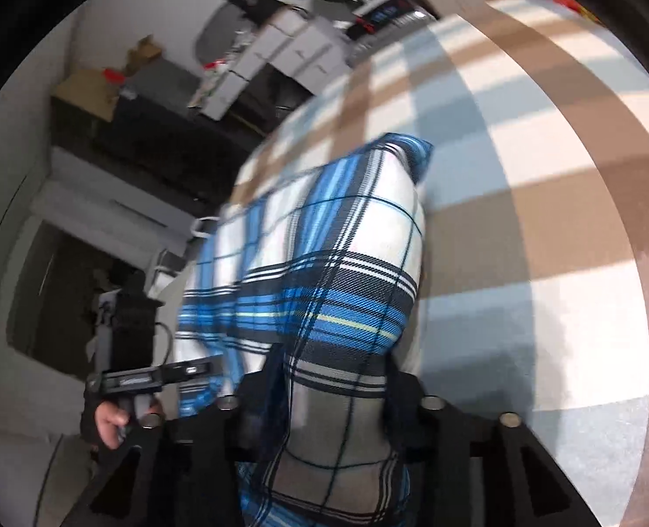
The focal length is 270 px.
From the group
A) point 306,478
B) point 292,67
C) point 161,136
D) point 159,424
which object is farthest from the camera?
point 161,136

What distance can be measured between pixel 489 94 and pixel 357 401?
0.23m

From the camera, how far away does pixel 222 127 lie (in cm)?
149.2

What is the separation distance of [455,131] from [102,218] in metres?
2.88

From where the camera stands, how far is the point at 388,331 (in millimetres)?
100

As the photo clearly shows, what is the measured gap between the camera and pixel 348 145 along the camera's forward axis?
255mm

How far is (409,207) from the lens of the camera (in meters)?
0.11

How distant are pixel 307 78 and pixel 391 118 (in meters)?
1.26

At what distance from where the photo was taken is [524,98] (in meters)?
0.12

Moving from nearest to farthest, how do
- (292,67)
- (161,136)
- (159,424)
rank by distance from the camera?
(159,424) < (292,67) < (161,136)

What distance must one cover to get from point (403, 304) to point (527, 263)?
0.244 feet

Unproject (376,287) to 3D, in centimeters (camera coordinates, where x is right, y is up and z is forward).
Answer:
(2.0, -0.9, 10.1)

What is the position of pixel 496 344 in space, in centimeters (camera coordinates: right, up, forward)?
(8.3, -3.8, 10.5)

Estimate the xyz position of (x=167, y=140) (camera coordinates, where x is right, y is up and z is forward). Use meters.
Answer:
(-1.089, 0.869, 1.486)

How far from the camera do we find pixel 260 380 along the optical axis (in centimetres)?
8.9

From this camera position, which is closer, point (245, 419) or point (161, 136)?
point (245, 419)

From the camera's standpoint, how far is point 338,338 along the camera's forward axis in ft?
0.33

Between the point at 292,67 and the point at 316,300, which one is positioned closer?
the point at 316,300

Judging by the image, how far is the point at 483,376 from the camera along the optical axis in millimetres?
103

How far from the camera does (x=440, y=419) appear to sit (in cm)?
6.5

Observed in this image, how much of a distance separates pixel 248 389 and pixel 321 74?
1.47m

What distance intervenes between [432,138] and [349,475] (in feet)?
0.73

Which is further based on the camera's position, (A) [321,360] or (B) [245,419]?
(A) [321,360]
